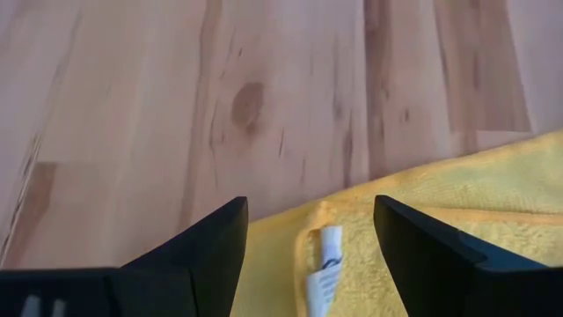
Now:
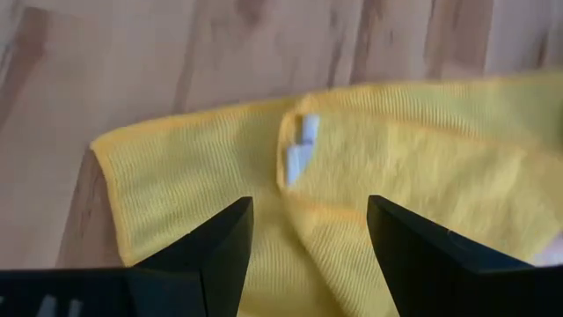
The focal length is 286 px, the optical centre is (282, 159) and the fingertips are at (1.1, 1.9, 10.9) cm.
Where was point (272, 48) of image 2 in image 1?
[275, 155]
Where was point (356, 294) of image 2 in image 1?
out of view
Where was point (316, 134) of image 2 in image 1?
[340, 247]
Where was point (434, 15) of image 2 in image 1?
[449, 83]
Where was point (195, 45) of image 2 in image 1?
[195, 168]
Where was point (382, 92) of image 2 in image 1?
[409, 179]
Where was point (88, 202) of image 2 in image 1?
out of view
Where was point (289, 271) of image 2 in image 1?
out of view
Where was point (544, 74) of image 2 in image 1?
out of view
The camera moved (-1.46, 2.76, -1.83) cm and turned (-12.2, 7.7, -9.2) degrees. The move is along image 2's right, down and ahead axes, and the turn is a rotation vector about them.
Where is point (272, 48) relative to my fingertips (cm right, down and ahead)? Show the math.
Match in image 1: (275, 155)
Lens distortion: small
Corrected for the turn = (275, 155) rotated by (12.2, -7.7, 9.2) degrees = (241, 88)
Shift in y = 88 - 48 = 40 px
Pixels from centre = 88 - 159 = -71 px
Depth = (focal length * move down - pixels from centre * move ahead) / shift = (286 * 2.76 - (-71) * (-1.83)) / 40 = (789.36 - 129.93) / 40 = 659.43 / 40 = 16.5 cm
Right of the camera = (x - centre x) * depth / focal length = (272 - 282) * 16.5 / 286 = -0.6 cm
Down from the camera = (y - centre y) * depth / focal length = (48 - 159) * 16.5 / 286 = -6.4 cm
From the fingertips = (right, down, depth) - fingertips = (-0.6, -6.4, 16.5) - (1.1, 1.9, 10.9) = (-1.7, -8.3, 5.6) cm
Is that point where the fingertips would close? no
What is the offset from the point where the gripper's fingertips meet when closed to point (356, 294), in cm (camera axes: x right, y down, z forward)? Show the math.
Match in image 1: out of view, so can't triangulate
Depth by eye ≈ 16.1 cm
Right of the camera = (x - centre x) * depth / focal length = (356 - 282) * 16.1 / 286 = 4.2 cm
Down from the camera = (y - centre y) * depth / focal length = (294 - 159) * 16.1 / 286 = 7.6 cm
From the fingertips = (right, down, depth) - fingertips = (4.2, 7.6, 16.1) - (1.1, 1.9, 10.9) = (3.1, 5.7, 5.2) cm
Is that point where the fingertips would close? no
